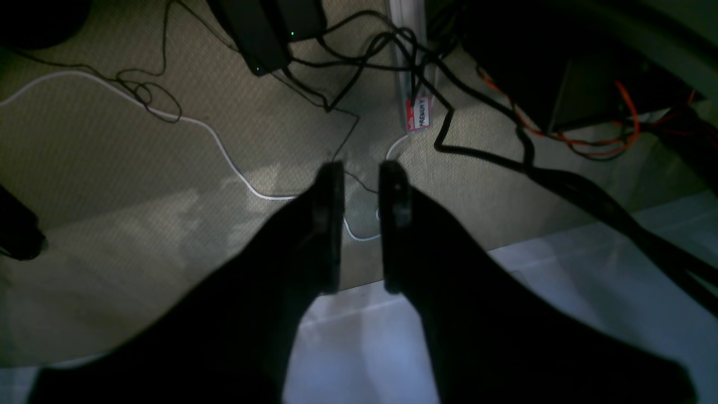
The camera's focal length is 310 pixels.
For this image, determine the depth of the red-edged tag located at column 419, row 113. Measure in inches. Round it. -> I'd say 19 inches.
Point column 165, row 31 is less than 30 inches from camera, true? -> yes
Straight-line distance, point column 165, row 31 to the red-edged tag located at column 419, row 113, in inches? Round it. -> It's about 14 inches.
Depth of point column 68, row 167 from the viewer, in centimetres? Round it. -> About 46 centimetres from the camera.
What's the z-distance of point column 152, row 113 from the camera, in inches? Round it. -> 17 inches or so.
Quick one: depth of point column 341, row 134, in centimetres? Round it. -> 48 centimetres from the camera.
